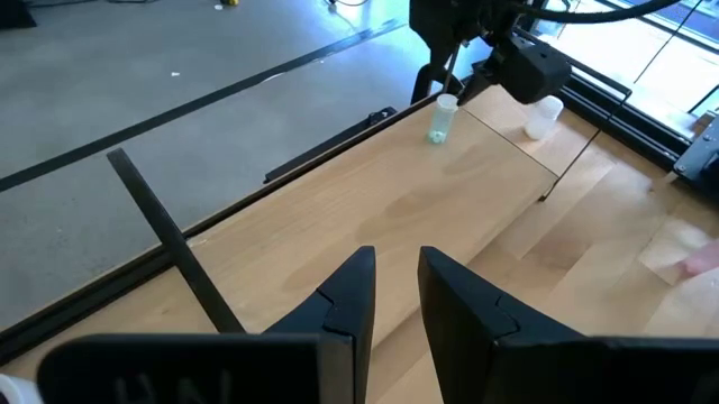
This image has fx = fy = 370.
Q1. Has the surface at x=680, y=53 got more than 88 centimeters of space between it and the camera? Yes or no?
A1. yes

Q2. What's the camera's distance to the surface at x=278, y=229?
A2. 38.3 centimeters

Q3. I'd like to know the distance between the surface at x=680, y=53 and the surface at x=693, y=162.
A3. 221.6 centimeters

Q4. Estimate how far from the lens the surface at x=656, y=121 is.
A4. 59.3 centimeters

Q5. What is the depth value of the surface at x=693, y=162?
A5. 53.6 centimeters

